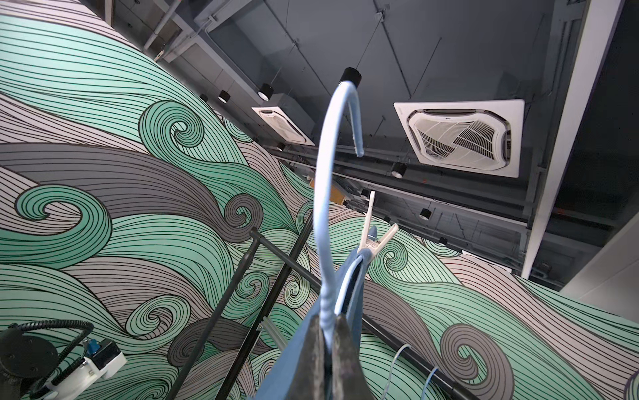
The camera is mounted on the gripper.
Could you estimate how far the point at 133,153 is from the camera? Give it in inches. 22 inches
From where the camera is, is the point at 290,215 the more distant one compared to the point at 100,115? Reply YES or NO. YES
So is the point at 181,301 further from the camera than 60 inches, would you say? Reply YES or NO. NO
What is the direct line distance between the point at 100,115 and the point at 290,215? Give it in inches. 26 inches
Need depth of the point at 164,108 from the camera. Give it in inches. 24 inches
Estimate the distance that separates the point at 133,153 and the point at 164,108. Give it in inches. 5 inches
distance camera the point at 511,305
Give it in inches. 22 inches
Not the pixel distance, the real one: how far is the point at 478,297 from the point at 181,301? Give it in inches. 35 inches
